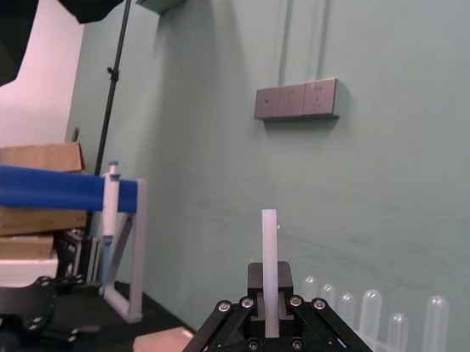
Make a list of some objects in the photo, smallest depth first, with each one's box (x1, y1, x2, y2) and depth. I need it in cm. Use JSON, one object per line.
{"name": "clear test tube", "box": [422, 296, 450, 352], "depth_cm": 24.5}
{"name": "clear test tube", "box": [387, 313, 409, 352], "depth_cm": 25.5}
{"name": "clear test tube", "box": [358, 290, 382, 352], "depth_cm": 27.1}
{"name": "clear test tube", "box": [336, 292, 356, 328], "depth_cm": 29.2}
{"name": "clear test tube", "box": [302, 276, 318, 302], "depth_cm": 32.9}
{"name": "wall power socket", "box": [255, 77, 342, 121], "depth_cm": 80.9}

